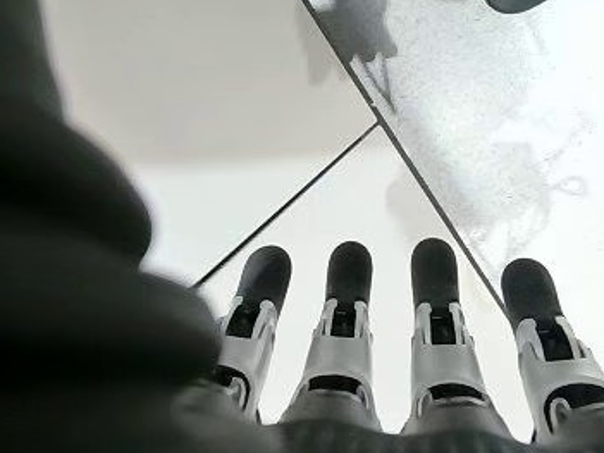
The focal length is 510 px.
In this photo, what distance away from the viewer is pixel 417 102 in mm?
555

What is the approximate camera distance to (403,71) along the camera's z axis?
0.55 m

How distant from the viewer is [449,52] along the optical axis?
52.9 cm

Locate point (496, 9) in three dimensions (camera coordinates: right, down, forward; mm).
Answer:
(188, -208, 492)

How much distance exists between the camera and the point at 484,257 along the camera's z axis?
587mm

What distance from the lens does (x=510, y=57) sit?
0.51 metres

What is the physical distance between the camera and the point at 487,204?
56.6 centimetres

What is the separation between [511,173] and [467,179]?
4.8 centimetres

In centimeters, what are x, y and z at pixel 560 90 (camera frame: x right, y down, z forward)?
(26.3, -13.8, 50.8)

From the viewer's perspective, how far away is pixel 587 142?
0.52 meters

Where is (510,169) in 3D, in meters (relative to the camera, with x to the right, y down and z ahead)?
(0.229, -0.062, 0.547)

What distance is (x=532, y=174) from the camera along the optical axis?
54.2 centimetres

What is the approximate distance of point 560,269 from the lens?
1.852ft
